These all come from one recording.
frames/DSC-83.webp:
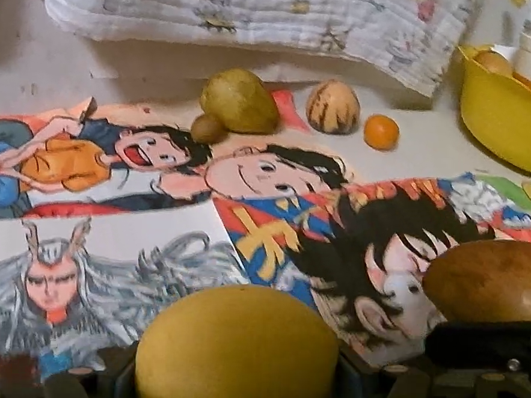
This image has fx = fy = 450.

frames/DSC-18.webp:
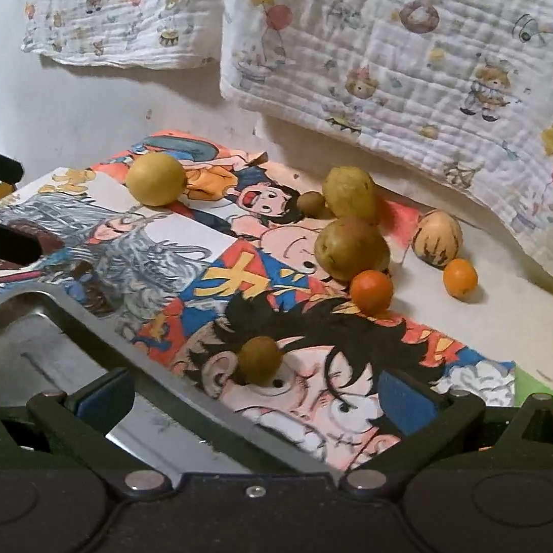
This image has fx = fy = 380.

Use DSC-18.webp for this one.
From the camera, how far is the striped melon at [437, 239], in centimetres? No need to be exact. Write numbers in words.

Thirty-three centimetres

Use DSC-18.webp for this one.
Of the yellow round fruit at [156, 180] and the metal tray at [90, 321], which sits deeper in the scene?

The yellow round fruit

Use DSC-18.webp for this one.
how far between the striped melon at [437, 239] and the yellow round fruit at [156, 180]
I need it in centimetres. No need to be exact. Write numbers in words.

Twenty-seven centimetres

